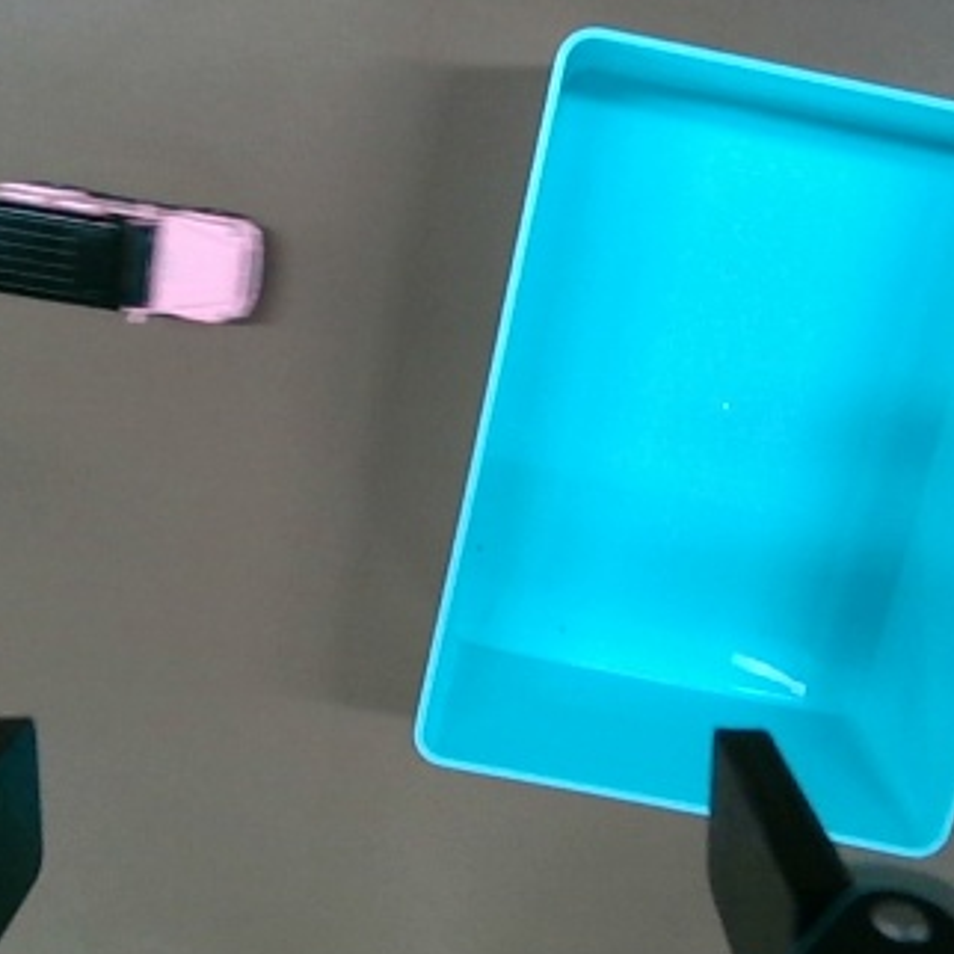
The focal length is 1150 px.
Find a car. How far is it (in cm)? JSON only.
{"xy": [134, 259], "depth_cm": 55.4}
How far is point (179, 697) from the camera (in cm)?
61.0
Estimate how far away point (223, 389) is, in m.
0.579
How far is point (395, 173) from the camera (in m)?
0.556
